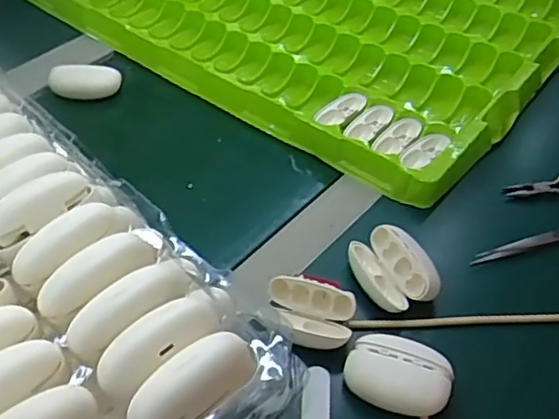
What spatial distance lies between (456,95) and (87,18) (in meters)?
0.410

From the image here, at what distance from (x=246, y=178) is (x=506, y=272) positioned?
243mm

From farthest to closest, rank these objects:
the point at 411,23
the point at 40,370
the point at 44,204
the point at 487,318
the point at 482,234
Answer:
the point at 411,23 > the point at 482,234 > the point at 487,318 > the point at 44,204 > the point at 40,370

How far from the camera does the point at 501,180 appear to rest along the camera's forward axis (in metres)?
0.558

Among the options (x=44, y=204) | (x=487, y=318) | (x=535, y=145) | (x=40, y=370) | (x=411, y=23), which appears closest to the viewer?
(x=40, y=370)

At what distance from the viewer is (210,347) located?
31.5cm

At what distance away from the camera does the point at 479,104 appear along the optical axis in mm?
621

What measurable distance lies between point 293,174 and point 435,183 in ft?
0.448

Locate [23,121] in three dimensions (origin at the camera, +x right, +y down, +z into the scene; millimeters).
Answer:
(-182, -63, 454)

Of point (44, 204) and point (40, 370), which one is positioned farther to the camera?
point (44, 204)

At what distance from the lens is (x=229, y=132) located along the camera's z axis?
0.612 metres

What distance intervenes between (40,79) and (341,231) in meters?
0.345

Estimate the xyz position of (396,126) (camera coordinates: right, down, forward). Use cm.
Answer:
(10.9, -7.7, 57.9)

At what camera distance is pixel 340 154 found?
0.564 meters

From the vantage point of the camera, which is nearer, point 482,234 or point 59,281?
point 59,281

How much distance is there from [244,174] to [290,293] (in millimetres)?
168

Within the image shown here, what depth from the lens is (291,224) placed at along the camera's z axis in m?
0.524

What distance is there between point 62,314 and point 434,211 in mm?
316

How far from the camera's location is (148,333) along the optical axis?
0.330 m

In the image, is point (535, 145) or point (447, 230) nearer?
point (447, 230)

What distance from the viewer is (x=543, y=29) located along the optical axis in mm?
701

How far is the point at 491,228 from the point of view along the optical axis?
521 millimetres

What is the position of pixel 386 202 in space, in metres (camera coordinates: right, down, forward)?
(0.093, -0.006, 0.540)
